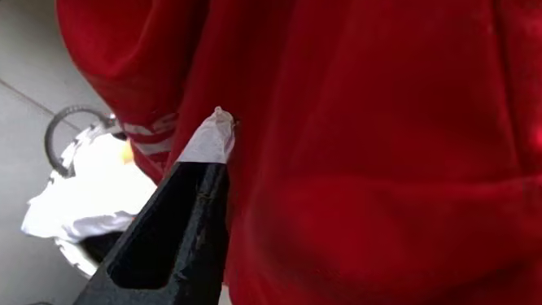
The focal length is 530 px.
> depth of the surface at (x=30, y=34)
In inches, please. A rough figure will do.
54 inches
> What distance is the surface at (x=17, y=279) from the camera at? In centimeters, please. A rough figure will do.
119 centimeters
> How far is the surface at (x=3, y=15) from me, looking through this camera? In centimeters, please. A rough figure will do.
139 centimeters
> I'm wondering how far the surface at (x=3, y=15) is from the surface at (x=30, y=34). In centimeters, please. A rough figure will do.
8 centimeters
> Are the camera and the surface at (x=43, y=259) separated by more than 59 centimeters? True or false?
True
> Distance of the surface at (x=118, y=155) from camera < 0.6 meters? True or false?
False
